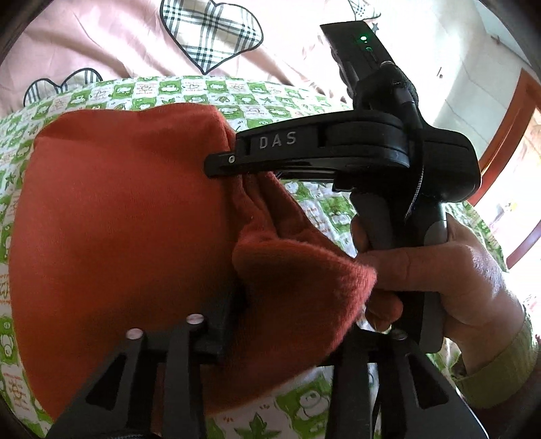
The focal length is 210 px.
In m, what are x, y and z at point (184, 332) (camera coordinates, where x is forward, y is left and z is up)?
(0.069, 0.032, -0.041)

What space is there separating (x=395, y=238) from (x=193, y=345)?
0.10 metres

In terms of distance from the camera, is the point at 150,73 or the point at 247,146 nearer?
the point at 247,146

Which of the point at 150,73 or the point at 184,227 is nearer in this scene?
the point at 184,227

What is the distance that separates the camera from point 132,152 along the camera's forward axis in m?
0.14

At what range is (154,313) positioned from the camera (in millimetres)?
98

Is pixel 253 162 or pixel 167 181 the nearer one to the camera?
pixel 253 162

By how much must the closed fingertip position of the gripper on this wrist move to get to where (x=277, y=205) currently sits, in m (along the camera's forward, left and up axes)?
(0.014, -0.008, 0.049)

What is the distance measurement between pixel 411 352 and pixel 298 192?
0.626 ft

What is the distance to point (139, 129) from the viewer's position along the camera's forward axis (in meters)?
0.16

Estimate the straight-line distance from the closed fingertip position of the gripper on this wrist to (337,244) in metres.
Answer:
0.10

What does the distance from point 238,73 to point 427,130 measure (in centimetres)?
40.3

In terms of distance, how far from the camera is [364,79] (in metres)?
0.08

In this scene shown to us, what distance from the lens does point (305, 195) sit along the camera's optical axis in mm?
223

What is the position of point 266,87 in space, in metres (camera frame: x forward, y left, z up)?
(0.348, -0.001, 0.277)

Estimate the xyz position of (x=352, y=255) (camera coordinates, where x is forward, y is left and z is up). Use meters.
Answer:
(0.189, -0.084, -0.027)

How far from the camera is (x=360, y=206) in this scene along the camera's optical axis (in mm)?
103

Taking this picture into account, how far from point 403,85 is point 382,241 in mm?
82

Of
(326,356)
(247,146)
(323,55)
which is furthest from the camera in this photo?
(323,55)

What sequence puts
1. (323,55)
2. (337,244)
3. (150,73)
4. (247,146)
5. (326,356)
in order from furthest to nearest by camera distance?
1. (323,55)
2. (150,73)
3. (337,244)
4. (247,146)
5. (326,356)

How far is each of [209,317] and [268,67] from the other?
1.492 feet

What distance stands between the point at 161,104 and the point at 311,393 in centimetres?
37.7

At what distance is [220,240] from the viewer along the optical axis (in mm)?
128

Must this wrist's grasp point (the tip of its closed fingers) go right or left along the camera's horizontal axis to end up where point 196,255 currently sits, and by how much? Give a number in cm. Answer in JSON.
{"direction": "left", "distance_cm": 4.1}

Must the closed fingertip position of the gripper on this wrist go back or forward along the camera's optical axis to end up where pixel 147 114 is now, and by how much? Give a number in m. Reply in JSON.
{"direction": "forward", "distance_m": 0.041}

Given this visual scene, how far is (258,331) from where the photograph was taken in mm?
89

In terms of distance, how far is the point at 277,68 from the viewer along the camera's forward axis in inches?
13.60
